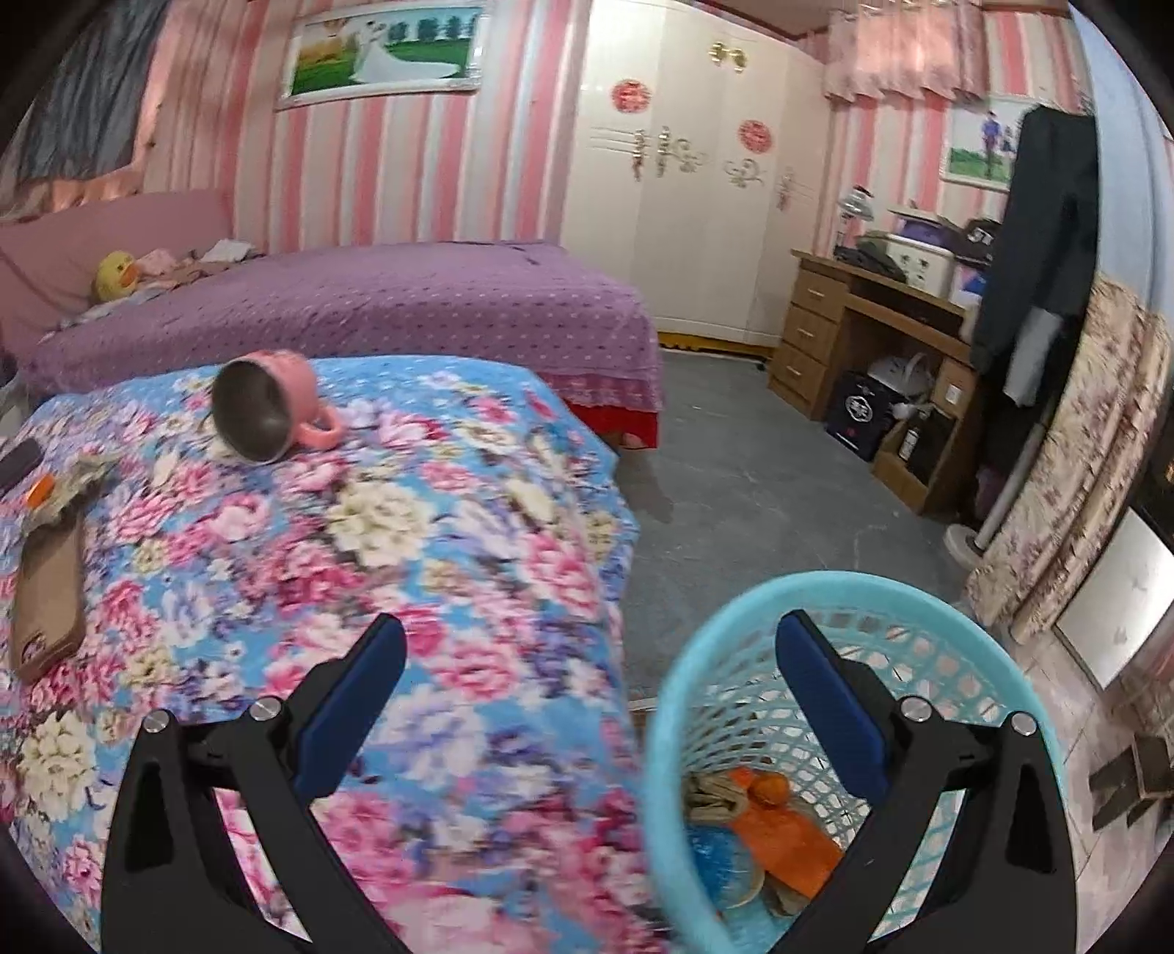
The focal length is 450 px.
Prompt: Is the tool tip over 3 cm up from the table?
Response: Yes

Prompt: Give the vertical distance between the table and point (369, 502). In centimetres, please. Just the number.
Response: 0.0

